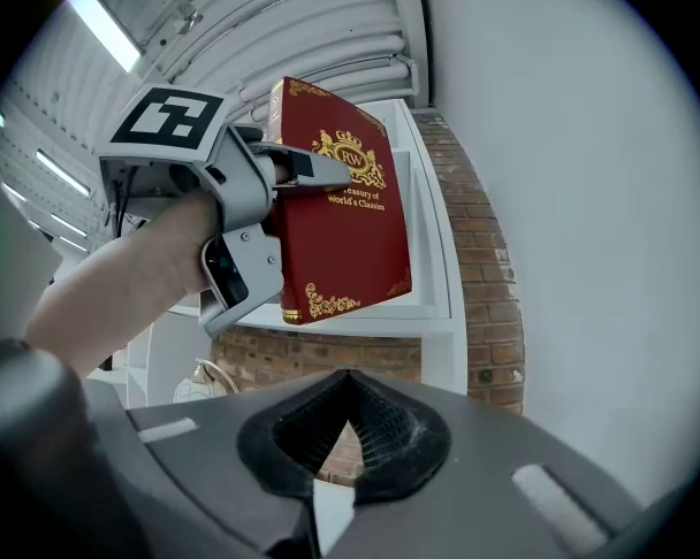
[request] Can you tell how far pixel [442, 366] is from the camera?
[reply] 20.3 cm
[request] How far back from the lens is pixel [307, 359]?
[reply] 49.9 cm
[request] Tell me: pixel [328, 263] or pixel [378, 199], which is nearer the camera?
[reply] Pixel [328, 263]
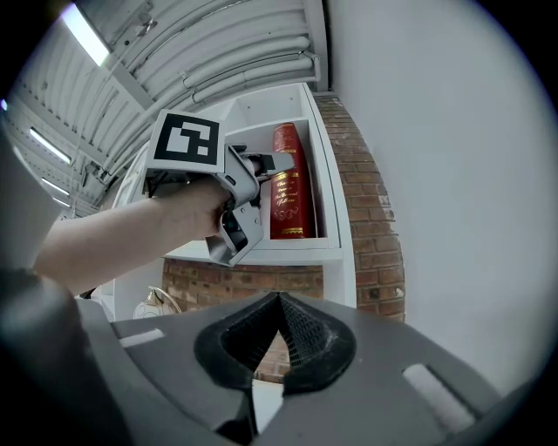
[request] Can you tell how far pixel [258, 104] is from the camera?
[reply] 44.1 cm
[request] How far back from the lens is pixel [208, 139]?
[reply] 9.6 cm
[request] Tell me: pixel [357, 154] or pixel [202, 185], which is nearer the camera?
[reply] Pixel [202, 185]
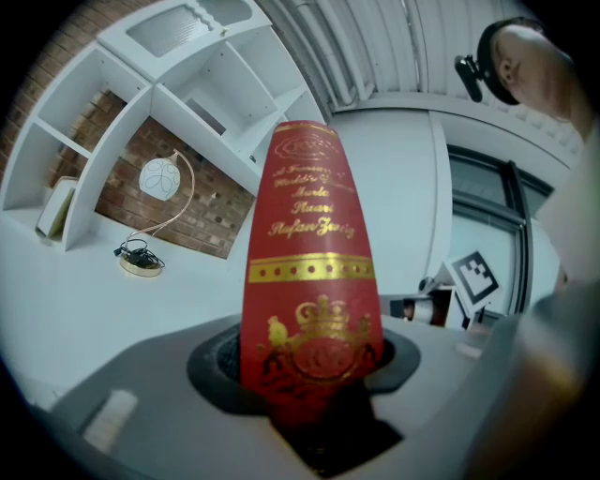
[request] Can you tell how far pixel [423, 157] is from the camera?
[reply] 73.9 cm
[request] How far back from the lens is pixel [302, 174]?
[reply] 8.4 cm
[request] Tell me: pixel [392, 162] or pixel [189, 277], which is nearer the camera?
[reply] Pixel [189, 277]
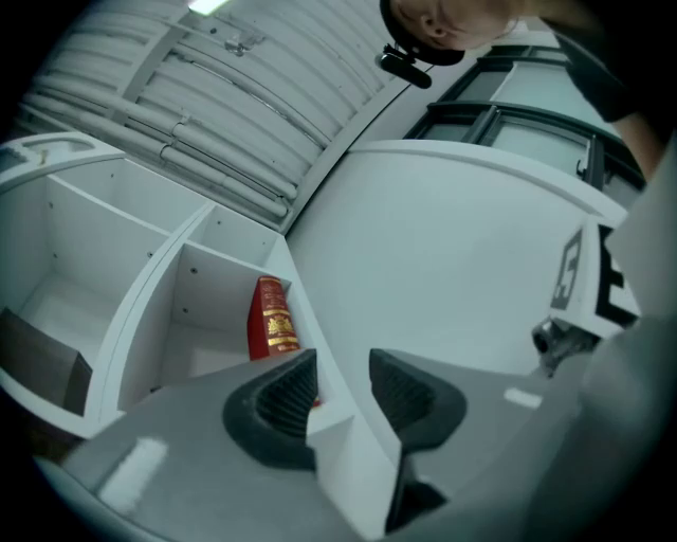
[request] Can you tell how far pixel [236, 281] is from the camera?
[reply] 32.1 cm
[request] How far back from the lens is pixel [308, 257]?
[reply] 108.4 cm
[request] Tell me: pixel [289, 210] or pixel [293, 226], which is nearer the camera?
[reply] Pixel [289, 210]
